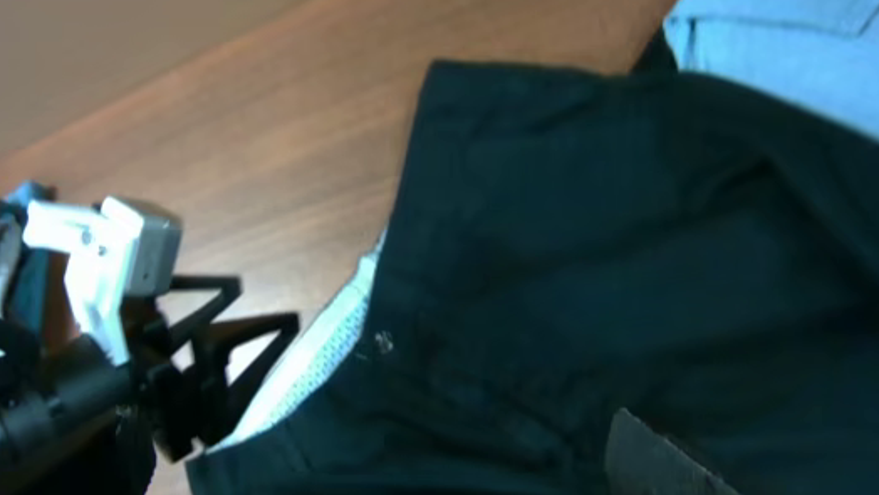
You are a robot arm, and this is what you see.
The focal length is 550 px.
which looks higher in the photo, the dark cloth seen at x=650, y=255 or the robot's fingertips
the dark cloth seen at x=650, y=255
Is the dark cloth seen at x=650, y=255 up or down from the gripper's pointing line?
down
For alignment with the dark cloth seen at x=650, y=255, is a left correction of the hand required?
no
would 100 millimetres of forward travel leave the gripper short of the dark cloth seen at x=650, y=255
yes
